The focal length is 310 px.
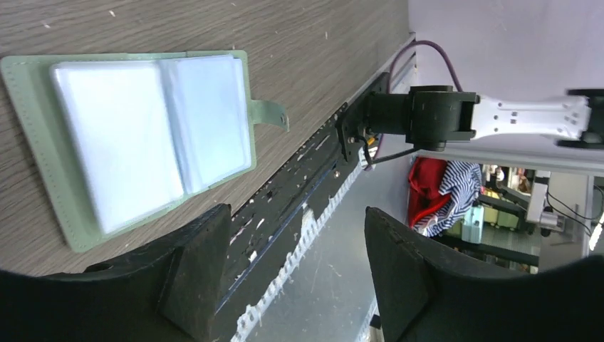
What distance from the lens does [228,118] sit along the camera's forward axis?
0.24m

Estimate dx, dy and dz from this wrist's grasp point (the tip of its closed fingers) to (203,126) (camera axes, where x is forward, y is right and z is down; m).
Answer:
(0.075, -0.070, -0.052)

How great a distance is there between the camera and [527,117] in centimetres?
40.2

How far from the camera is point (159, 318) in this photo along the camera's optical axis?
7.5 cm

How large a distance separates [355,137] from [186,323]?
395 mm

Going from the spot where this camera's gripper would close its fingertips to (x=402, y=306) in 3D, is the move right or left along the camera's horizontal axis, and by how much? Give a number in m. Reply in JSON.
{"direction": "right", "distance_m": 0.033}

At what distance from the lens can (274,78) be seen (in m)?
0.30

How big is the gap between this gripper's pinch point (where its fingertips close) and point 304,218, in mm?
235

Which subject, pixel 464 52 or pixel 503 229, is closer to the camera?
pixel 464 52

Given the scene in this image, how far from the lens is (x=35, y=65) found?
5.80 inches

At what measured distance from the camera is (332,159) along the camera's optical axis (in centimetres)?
42.1

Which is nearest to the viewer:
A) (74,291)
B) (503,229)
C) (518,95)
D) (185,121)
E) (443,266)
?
(74,291)

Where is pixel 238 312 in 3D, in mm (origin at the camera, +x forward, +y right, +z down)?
(300, -62, 136)

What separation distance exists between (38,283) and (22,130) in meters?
0.15

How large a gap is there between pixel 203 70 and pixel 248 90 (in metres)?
0.06

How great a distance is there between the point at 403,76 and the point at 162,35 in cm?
55.0

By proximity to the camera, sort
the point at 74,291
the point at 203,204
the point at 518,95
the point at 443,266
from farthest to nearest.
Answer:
1. the point at 518,95
2. the point at 203,204
3. the point at 443,266
4. the point at 74,291

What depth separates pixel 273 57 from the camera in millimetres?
296

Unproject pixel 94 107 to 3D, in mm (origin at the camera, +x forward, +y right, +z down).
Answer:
(162, -110, -35)

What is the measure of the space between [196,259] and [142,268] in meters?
0.03

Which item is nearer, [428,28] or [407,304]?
[407,304]

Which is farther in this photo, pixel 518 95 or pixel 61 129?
pixel 518 95

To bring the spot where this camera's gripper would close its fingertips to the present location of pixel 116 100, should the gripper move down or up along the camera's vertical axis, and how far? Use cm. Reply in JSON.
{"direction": "up", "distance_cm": 5.9}

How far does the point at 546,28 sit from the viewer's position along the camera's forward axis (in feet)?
1.80

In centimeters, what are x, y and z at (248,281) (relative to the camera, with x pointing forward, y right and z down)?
(30.7, -5.4, 10.8)

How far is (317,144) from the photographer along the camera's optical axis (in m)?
0.39

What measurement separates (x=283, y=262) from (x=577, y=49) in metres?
0.64
